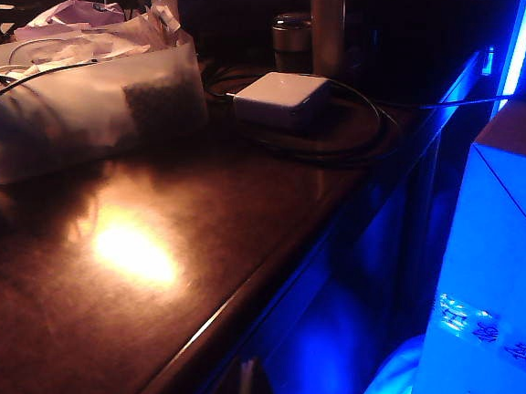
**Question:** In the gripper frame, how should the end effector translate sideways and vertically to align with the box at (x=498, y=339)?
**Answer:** Right 199mm, down 224mm.

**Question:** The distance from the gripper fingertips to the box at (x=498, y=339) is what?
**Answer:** 362mm.

